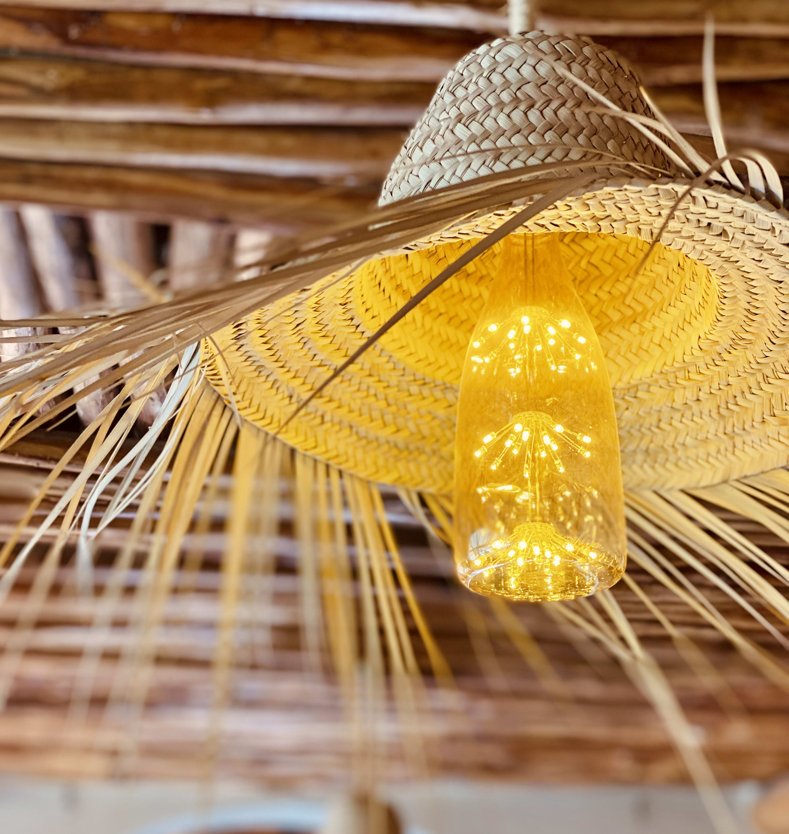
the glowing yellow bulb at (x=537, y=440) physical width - 0.10 m
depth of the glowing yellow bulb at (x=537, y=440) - 0.95 m
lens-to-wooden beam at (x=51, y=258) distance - 1.62 m
